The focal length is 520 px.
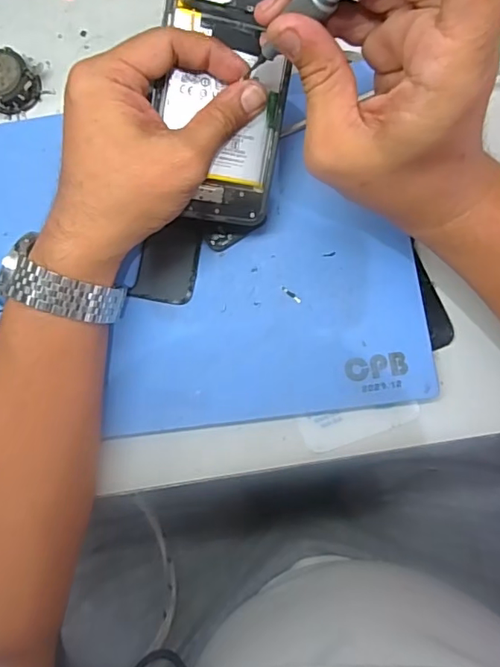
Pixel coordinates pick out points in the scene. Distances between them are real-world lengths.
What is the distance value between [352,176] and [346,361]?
0.130m

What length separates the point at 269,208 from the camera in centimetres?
33.1

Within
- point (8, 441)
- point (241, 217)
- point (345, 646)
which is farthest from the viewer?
point (345, 646)

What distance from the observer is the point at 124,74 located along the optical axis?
0.786 ft

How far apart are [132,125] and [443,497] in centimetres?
41.3

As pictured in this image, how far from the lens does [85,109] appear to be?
238mm

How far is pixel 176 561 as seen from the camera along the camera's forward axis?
50.5cm

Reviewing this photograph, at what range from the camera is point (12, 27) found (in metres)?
0.355

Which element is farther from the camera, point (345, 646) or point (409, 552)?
point (409, 552)

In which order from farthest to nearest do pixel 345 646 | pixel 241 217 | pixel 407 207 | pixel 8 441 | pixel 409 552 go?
pixel 409 552 → pixel 345 646 → pixel 241 217 → pixel 8 441 → pixel 407 207

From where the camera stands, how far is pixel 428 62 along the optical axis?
0.609 feet

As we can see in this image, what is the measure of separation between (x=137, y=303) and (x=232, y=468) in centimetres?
11.9

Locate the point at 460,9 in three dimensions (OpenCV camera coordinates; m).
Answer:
(0.074, -0.115, 0.173)

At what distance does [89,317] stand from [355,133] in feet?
0.533

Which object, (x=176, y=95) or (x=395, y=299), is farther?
(x=395, y=299)

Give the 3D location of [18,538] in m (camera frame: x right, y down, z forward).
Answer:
(-0.119, 0.103, 0.276)

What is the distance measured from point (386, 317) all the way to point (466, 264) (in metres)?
0.069

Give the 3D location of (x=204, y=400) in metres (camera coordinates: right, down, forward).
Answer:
(-0.029, 0.040, 0.330)

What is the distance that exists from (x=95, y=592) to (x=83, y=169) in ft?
1.343

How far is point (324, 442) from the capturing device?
0.329 m

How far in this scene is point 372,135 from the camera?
21.7 cm

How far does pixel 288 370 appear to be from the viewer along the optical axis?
32.6cm
